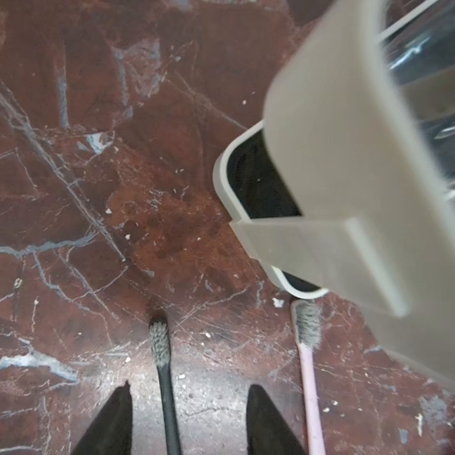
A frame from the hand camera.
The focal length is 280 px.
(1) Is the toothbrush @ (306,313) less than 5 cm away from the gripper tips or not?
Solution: nope
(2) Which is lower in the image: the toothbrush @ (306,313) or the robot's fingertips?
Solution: the robot's fingertips
